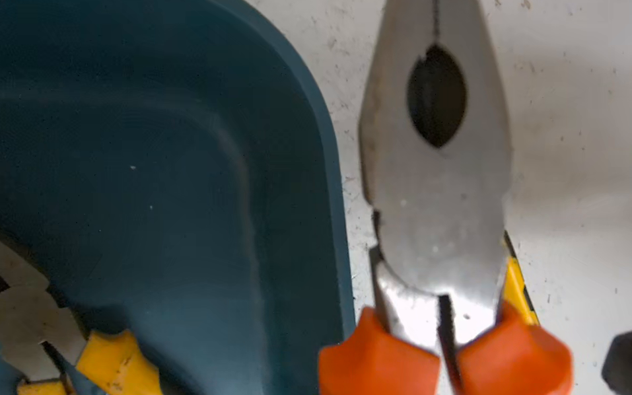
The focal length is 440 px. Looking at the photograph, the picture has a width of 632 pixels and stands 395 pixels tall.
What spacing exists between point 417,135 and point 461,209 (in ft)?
0.04

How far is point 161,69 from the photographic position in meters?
0.18

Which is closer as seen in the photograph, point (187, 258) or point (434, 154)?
point (434, 154)

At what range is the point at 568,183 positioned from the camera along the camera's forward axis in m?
0.30

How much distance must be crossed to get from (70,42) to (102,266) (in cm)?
7.4

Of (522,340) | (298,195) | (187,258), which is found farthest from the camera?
(187,258)

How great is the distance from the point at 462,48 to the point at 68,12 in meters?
0.12

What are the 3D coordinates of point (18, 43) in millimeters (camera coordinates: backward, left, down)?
(-156, 92, -43)

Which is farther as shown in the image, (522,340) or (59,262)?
(59,262)

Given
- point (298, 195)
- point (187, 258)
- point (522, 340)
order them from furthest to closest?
point (187, 258) → point (298, 195) → point (522, 340)

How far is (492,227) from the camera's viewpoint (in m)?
0.07

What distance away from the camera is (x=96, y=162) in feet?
0.60

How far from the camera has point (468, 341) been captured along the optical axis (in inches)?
2.83

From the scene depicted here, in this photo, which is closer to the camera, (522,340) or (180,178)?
(522,340)

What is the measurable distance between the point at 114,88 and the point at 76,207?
0.04 meters

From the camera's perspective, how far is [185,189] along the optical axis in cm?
19.4

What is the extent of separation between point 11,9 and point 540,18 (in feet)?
0.93

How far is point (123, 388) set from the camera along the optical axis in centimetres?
16.0

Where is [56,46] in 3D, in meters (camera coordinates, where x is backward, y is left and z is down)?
(-0.159, 0.082, -0.044)

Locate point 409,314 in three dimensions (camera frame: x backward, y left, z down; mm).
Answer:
(-72, -16, 19)

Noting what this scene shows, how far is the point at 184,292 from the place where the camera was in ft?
0.62

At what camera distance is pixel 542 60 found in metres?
0.29

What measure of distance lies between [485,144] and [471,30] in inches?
0.66
